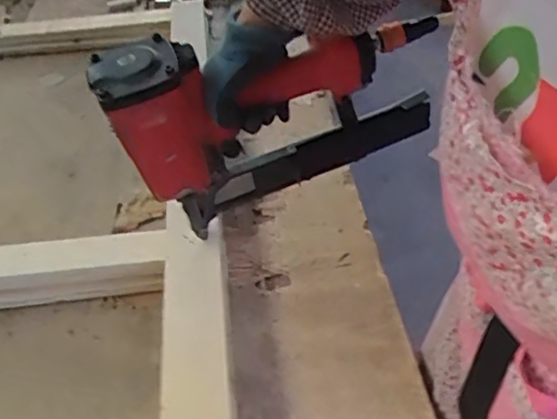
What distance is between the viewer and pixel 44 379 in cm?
63.7

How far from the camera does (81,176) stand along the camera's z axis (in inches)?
36.06

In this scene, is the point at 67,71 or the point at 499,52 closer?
the point at 499,52

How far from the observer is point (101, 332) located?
27.53 inches

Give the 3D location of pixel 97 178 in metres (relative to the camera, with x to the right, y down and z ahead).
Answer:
(-0.269, -0.046, 0.919)

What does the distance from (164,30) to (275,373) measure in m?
0.778

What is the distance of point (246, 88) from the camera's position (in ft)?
1.899

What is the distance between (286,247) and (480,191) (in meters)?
0.528

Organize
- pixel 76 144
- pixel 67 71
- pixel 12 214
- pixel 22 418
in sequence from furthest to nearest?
pixel 67 71 → pixel 76 144 → pixel 12 214 → pixel 22 418

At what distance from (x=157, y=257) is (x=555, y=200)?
0.551 meters

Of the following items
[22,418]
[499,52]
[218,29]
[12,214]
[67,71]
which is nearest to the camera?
[499,52]

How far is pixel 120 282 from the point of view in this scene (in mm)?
716

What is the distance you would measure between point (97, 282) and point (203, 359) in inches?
7.37

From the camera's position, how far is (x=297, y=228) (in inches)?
31.83

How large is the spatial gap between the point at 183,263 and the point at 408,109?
1.011ft

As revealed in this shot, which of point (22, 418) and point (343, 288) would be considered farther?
point (343, 288)

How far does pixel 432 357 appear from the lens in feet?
2.089

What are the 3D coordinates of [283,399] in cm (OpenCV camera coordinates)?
(0.5, 19.2, 62.8)

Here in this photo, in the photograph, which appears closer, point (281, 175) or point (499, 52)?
point (499, 52)

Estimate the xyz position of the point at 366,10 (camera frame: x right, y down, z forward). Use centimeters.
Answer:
(7.7, -17.4, 53.7)

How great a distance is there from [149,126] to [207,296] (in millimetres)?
214

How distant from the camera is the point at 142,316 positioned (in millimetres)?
717

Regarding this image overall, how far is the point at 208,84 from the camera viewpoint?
563 millimetres
